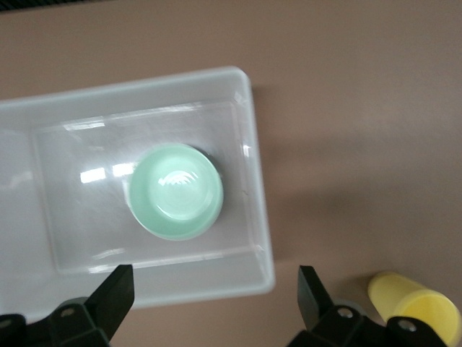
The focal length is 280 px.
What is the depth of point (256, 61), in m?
0.385
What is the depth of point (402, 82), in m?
0.385
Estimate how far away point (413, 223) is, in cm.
39.7
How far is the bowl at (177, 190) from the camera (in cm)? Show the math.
True size ≈ 12.9 cm
Opposite edges: (142, 159), (209, 226)
Size in pixels = sqrt((209 - 142)^2 + (226 - 159)^2) = 95 px
Distance from the camera = focal length * true size / size in pixels = 280 * 12.9 / 95 = 38.0 cm
